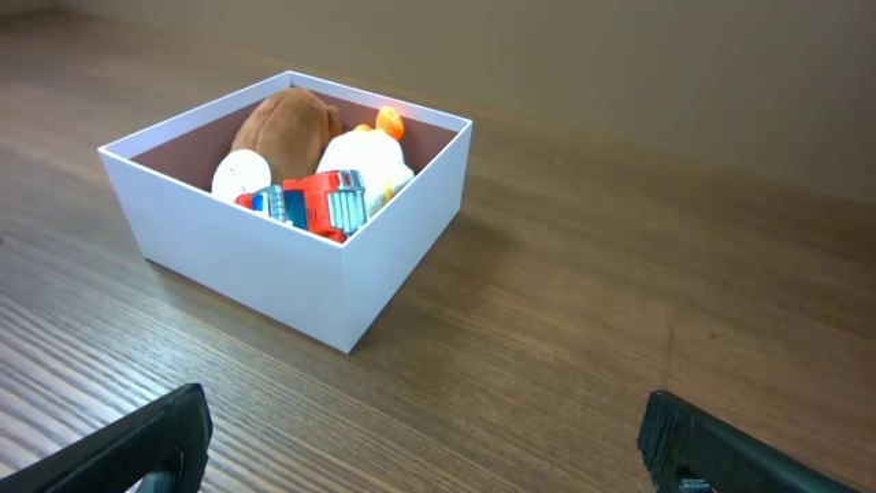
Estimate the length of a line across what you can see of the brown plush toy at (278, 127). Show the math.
Physical size: about 6.2 cm
Edges: (254, 111), (320, 156)
Apparent size = sqrt((320 - 254)^2 + (156 - 111)^2) = 80 px
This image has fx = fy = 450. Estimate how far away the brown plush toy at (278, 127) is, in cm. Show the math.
Depth = focal length * physical size / apparent size = 450 * 6.2 / 80 = 34.9 cm
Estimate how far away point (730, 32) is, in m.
0.469
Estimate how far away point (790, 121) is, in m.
0.492
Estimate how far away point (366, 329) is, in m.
0.304
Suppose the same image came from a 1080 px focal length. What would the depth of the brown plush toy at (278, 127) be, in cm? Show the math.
Depth = focal length * physical size / apparent size = 1080 * 6.2 / 80 = 83.7 cm
